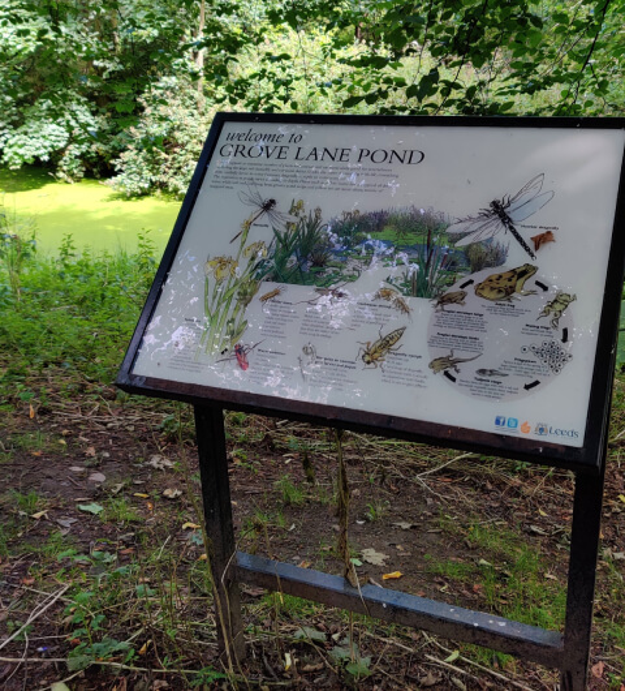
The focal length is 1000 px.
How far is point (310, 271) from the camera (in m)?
1.83
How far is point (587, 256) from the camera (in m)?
1.64
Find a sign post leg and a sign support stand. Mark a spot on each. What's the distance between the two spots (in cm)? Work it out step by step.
Sign post leg: pixel (220, 528), depth ≈ 203.9 cm
Sign support stand: pixel (397, 601), depth ≈ 190.5 cm
Gap across the image ≈ 36.8 cm
Depth gap = 203.9 - 190.5 = 13.4 cm
Distance = √(gap across the image² + depth gap²) = √(36.8² + 13.4²) = 39.2 cm
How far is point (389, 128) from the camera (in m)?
1.86
